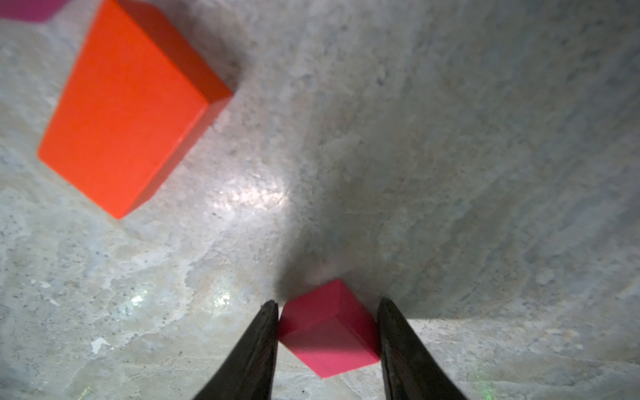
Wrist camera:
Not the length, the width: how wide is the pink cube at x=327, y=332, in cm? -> 3.5 centimetres
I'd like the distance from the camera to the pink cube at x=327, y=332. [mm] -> 84 millimetres
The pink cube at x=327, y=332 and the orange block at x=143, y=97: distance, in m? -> 0.088 metres
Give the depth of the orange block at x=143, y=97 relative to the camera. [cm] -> 5.3 centimetres
